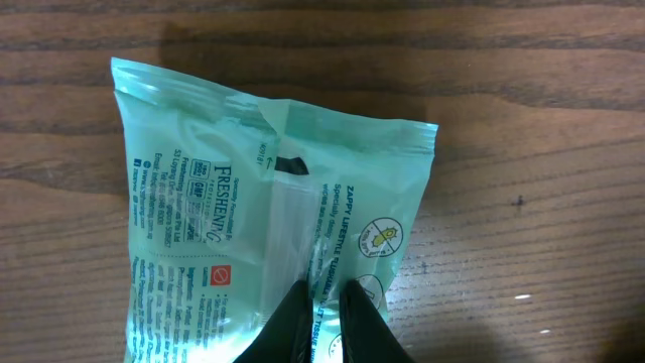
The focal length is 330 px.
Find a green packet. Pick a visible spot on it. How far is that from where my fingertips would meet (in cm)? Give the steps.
Where the fingertips would meet: at (321, 298), depth ~ 9.5 cm
Green packet: at (276, 183), depth ~ 9.0 cm
Forward = object depth - fingertip depth = 9.0 - 9.5 = -0.5 cm
Right of the fingertips ~ -1.2 cm
Down from the fingertips ~ -3.3 cm
Distance = sqrt(forward**2 + right**2 + down**2) = sqrt((-0.5)**2 + (-1.2)**2 + (-3.3)**2) = 3.5 cm
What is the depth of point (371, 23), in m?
0.095
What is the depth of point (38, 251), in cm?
10.7
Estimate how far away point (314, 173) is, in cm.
8.9
